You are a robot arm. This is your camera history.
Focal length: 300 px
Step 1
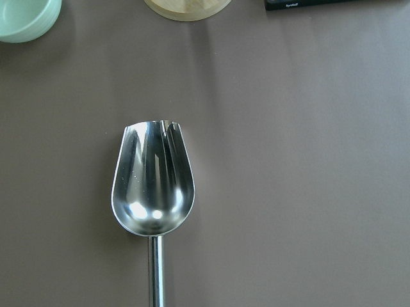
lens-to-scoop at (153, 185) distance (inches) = 14
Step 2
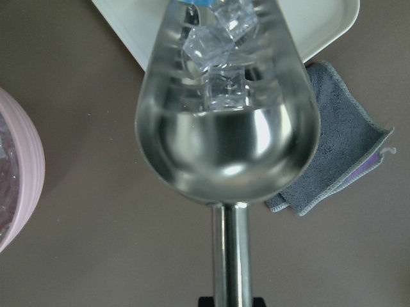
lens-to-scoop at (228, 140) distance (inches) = 6
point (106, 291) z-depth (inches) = 13
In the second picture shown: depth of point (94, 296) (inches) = 13
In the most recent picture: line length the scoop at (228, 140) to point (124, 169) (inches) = 8
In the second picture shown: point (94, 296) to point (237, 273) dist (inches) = 11
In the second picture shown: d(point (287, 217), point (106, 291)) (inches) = 9
